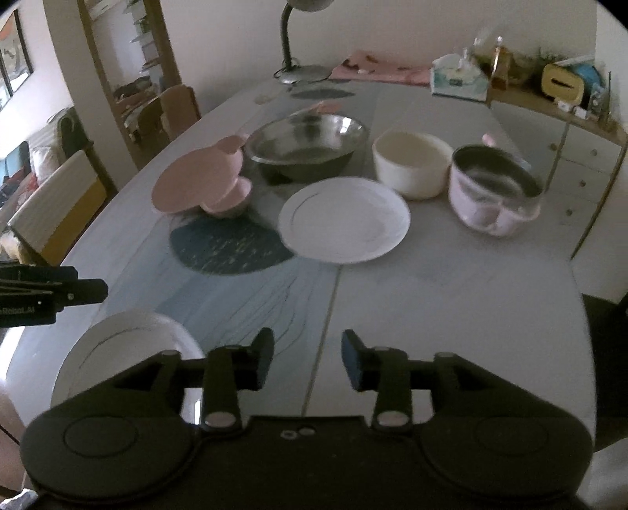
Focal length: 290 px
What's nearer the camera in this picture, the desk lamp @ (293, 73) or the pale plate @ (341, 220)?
pale plate
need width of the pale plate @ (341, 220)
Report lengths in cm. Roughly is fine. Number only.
16
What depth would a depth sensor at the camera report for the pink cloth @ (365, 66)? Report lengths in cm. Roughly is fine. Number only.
87
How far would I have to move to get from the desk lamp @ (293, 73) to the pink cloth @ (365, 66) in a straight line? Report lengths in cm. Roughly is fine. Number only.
27
